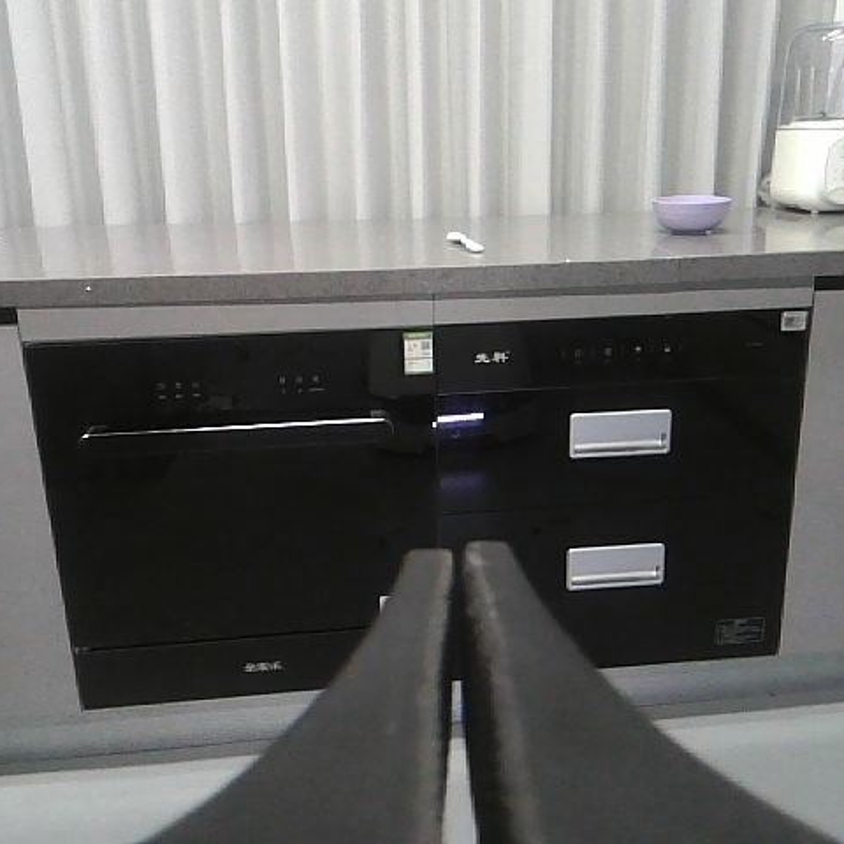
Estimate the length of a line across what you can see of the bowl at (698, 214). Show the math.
Actual size ≈ 11.3 cm
Endpoints: (656, 214), (725, 214)
Size in pixels = 725 - 656 = 69 px
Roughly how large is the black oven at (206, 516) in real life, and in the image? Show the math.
Actual size ≈ 56.9 cm
Endpoints: (53, 525), (432, 504)
Size in pixels = √((432 - 53)² + (525 - 504)²) = 380 px
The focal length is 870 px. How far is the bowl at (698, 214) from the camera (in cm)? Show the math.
Distance = focal length × actual size / size in pixels = 870 × 11.3 / 69 = 142.5 cm
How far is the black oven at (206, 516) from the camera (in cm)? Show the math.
Distance = focal length × actual size / size in pixels = 870 × 56.9 / 380 = 130.3 cm
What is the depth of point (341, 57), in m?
1.78
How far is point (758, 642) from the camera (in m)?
1.54
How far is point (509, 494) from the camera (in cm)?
140.2
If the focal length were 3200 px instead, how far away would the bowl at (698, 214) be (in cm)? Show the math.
Distance = focal length × actual size / size in pixels = 3200 × 11.3 / 69 = 524.1 cm
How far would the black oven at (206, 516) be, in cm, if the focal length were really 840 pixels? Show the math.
Distance = focal length × actual size / size in pixels = 840 × 56.9 / 380 = 125.8 cm
